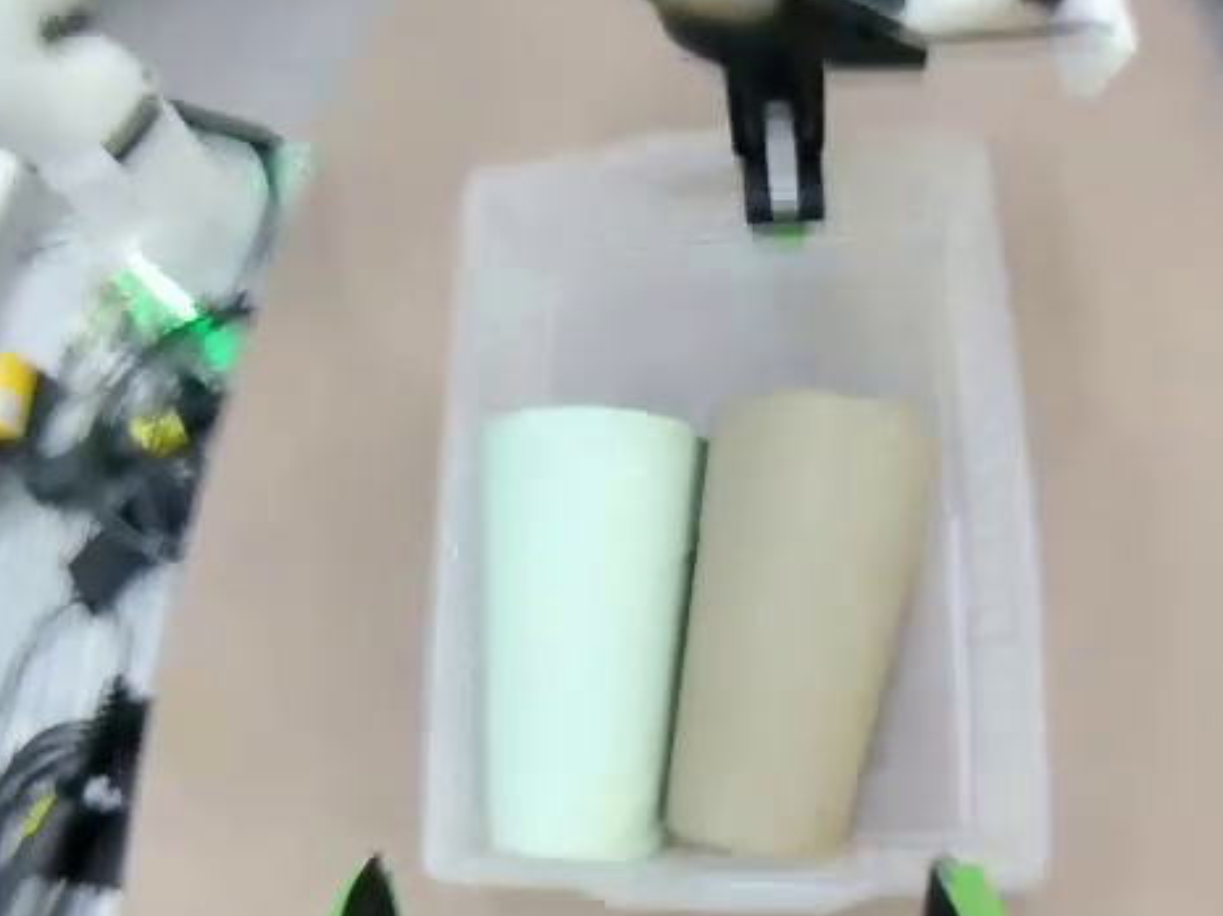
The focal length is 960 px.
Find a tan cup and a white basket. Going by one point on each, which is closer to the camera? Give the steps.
Tan cup: pixel (819, 483), depth ≈ 30.3 cm
White basket: pixel (622, 285), depth ≈ 46.7 cm
Comparison: 30.3 < 46.7
Closer to the camera: tan cup
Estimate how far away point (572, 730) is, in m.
0.317
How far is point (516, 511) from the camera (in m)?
0.321
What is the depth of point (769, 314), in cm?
45.0
